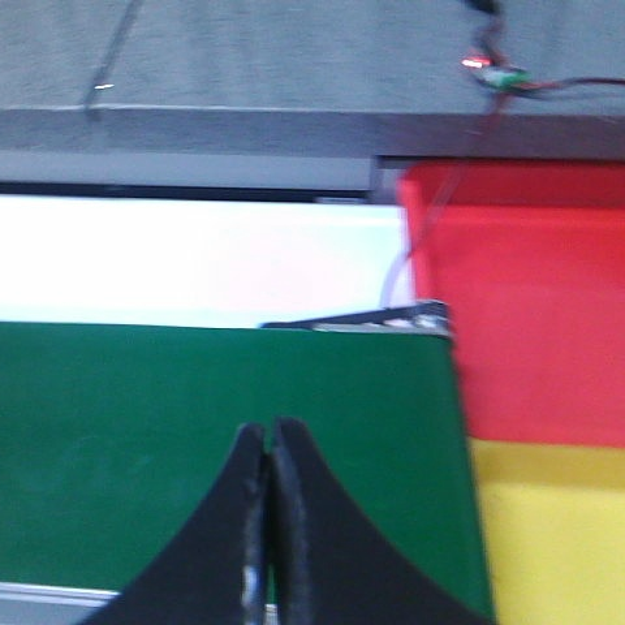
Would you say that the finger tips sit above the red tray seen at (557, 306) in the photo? No
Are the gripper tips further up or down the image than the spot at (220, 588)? Up
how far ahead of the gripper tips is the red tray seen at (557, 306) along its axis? 13.3 inches
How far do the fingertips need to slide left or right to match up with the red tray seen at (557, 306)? Right 8.1 inches
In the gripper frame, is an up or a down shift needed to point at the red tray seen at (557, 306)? Down
